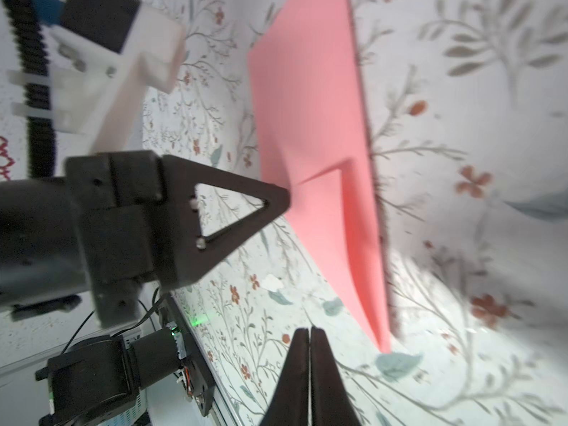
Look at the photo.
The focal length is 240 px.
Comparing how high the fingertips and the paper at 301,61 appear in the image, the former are lower.
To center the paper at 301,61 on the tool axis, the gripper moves 0.1 inches to the left and 3.8 inches up.
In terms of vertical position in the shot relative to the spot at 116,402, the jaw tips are further up.
